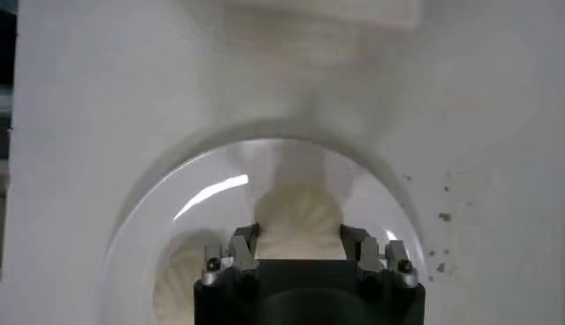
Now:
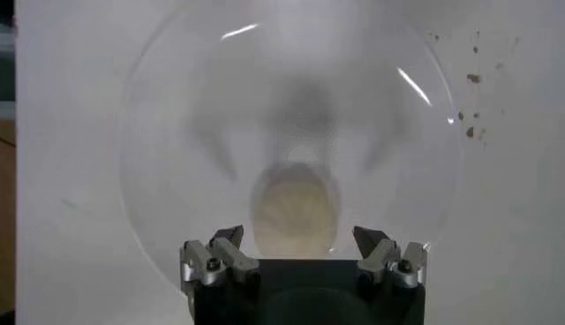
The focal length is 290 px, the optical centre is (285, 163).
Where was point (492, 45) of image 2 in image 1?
[461, 187]
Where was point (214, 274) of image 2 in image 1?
on the gripper
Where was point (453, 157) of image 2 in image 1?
hidden
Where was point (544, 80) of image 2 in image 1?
[510, 218]
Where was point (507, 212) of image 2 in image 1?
out of view
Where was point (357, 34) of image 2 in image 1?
[334, 185]
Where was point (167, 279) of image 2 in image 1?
out of view
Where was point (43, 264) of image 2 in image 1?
out of view
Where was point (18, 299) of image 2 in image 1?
out of view
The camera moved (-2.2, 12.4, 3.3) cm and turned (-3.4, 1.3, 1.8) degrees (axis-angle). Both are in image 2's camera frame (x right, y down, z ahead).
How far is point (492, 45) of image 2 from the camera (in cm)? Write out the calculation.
Match in image 1: (461, 187)
Lens distortion: small
With the camera's turn undone = (461, 187) rotated by (3.4, -1.3, -1.8) degrees = (452, 164)
Shift in y = 164 - 45 = 119 px
Pixels from centre = 164 - 163 = 1 px
Depth = (focal length · move down - pixels from centre · move ahead) / shift = (290 · 12.4 - 1 · 3.3) / 119 = (3596 - 3.3) / 119 = 3592.7 / 119 = 30.2 cm
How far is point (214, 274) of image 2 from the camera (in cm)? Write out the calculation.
Match in image 1: it moves with the camera, so can't triangulate
Depth by eye ≈ 14.0 cm
